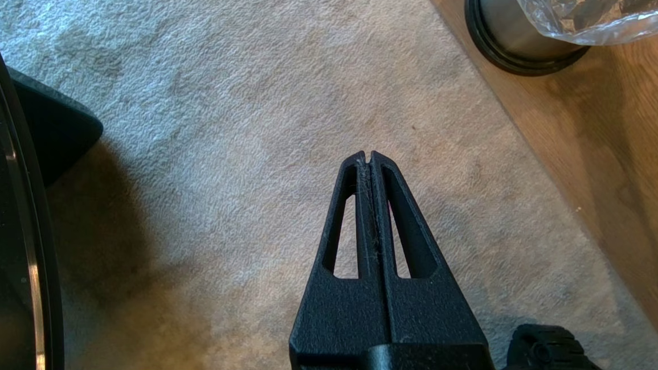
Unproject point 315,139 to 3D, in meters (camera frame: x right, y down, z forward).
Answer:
(-0.022, -0.076, 0.630)

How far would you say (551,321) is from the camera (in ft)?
2.07

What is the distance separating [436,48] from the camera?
0.63 metres

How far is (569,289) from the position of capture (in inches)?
24.86

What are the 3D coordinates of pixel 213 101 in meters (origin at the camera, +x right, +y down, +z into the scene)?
(-0.193, -0.139, 0.629)

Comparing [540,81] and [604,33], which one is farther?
[540,81]

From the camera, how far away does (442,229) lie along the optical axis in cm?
63.0

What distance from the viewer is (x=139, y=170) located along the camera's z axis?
2.080ft

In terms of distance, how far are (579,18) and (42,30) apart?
78.1 centimetres

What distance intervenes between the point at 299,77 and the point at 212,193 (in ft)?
0.80

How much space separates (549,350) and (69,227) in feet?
2.59

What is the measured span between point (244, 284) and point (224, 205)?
139 mm

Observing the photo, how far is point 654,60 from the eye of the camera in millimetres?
626

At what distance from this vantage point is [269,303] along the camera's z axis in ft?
2.09

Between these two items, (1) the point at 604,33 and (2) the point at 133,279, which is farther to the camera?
(2) the point at 133,279

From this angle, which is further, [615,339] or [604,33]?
[615,339]

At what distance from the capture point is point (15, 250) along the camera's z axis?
199 millimetres

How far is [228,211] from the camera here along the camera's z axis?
0.63 meters

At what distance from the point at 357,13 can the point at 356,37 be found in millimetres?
41

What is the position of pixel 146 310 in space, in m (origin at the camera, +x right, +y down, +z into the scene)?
(-0.312, 0.215, 0.639)

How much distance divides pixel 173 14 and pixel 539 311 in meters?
0.80
